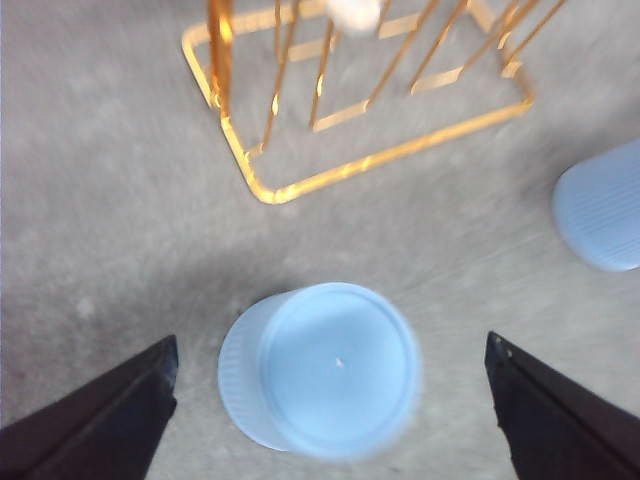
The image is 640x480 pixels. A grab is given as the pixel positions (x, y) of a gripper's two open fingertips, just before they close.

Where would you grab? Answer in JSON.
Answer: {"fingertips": [[306, 273], [330, 478]]}

